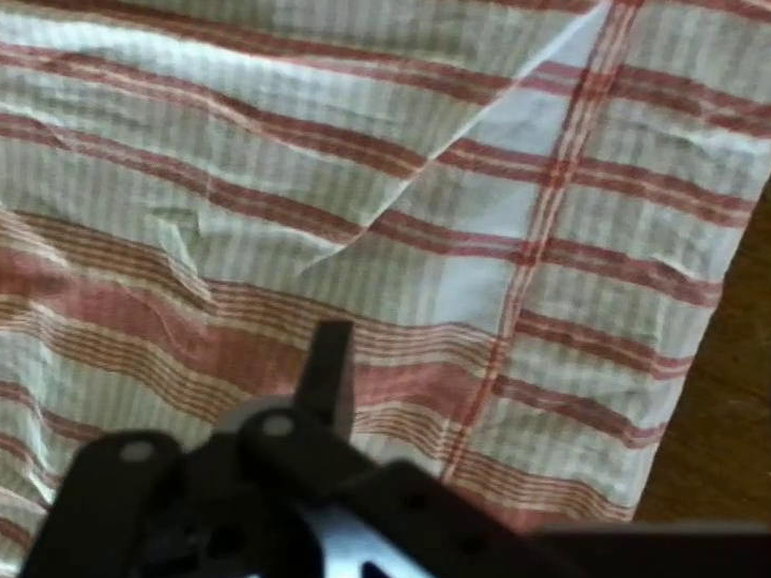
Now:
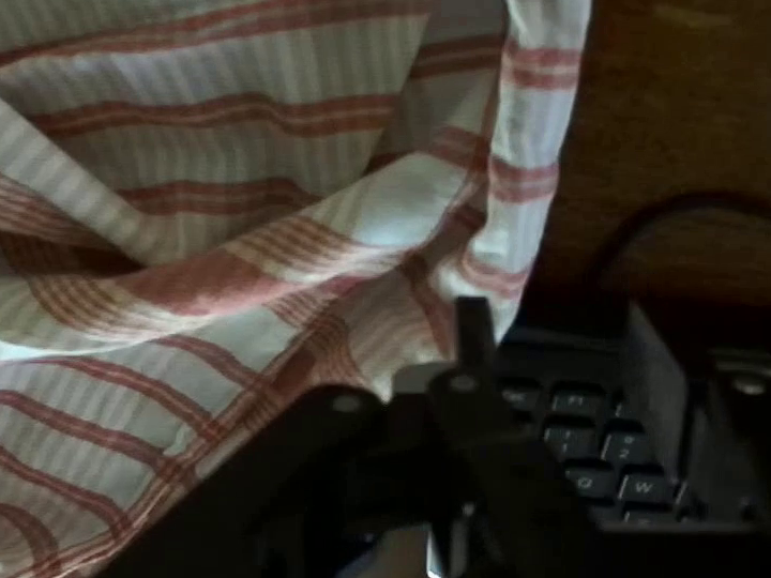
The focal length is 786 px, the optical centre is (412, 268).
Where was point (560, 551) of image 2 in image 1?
on the gripper
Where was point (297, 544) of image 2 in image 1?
on the gripper
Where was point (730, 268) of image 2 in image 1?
out of view
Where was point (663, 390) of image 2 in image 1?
on the gripper
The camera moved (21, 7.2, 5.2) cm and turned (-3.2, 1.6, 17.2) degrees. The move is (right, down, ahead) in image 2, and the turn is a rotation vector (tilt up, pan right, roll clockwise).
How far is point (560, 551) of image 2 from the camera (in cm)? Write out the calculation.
Same point in image 1: it moves with the camera, so can't triangulate
Depth by eye ~ 8.2 cm
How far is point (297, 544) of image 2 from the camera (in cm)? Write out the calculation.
Same point in image 1: it moves with the camera, so can't triangulate
Depth by eye ~ 10.8 cm
